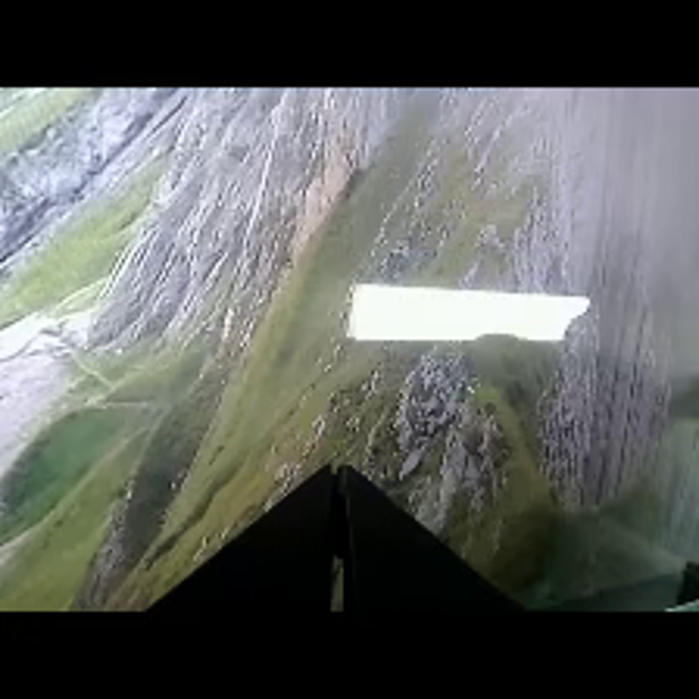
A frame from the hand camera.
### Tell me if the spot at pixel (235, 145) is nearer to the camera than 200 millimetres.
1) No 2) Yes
1

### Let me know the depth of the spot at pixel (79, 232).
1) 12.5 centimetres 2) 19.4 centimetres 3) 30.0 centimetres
3

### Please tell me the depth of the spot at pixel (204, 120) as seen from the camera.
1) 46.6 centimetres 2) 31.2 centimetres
2

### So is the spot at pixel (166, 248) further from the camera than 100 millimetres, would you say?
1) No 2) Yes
2

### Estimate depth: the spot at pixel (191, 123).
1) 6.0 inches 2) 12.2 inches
2

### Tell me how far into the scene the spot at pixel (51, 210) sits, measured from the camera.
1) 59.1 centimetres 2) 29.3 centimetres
2

